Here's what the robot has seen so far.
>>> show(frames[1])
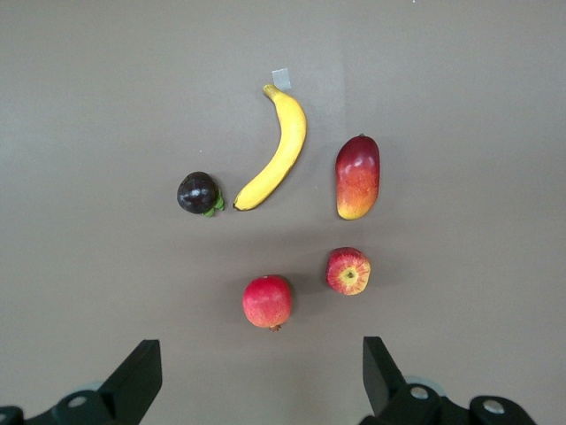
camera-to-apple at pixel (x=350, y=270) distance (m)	0.494
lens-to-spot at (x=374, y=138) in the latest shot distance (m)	0.517
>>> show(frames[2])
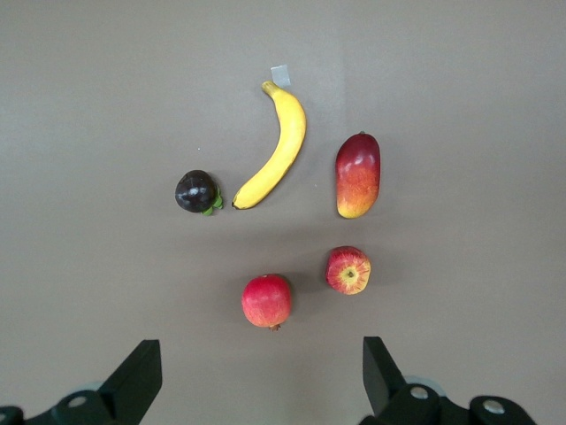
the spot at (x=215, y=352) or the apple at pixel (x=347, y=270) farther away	spot at (x=215, y=352)
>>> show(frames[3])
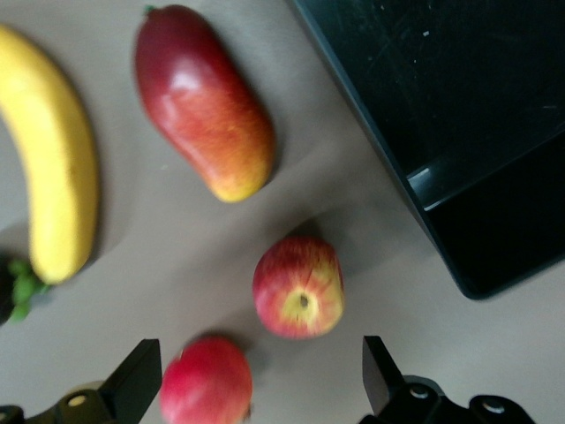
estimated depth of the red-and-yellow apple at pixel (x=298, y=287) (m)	0.231
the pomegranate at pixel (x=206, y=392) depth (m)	0.266
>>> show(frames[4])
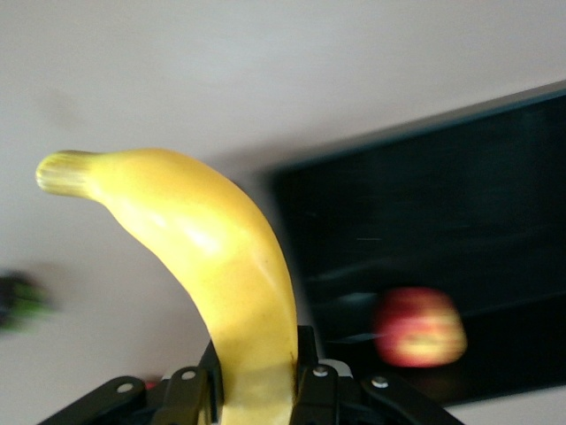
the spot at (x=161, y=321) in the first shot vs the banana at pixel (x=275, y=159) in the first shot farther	spot at (x=161, y=321) in the first shot
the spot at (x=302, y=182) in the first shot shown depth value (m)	0.533
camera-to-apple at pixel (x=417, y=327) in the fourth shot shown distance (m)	0.315
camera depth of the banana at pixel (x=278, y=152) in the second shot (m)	0.486
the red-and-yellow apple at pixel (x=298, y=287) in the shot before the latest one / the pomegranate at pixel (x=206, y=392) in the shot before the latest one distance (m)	0.120
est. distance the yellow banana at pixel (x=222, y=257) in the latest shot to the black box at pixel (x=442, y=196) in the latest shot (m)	0.284
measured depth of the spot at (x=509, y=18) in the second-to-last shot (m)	0.225
